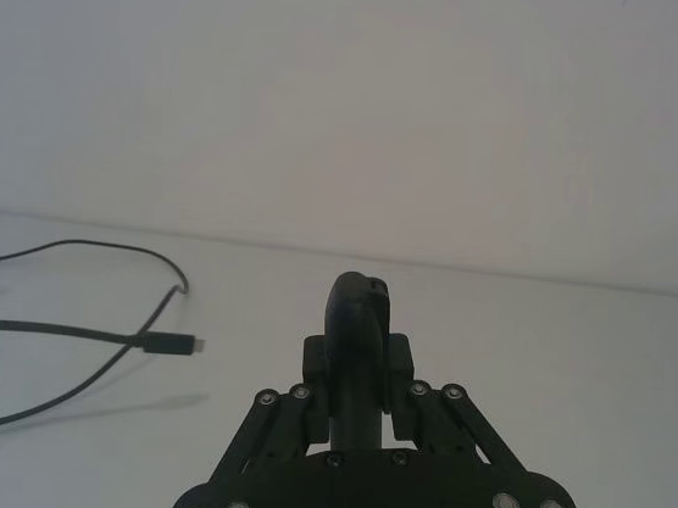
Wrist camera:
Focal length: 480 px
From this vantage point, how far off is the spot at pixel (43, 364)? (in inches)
14.4 in.
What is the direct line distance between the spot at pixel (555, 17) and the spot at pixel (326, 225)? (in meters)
0.281 m.
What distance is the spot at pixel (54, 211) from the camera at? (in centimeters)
61.3 cm.
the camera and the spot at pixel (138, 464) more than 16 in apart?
No.
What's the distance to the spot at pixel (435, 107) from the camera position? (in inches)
17.1 in.
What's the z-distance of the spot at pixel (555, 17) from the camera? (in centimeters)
38.1 cm.
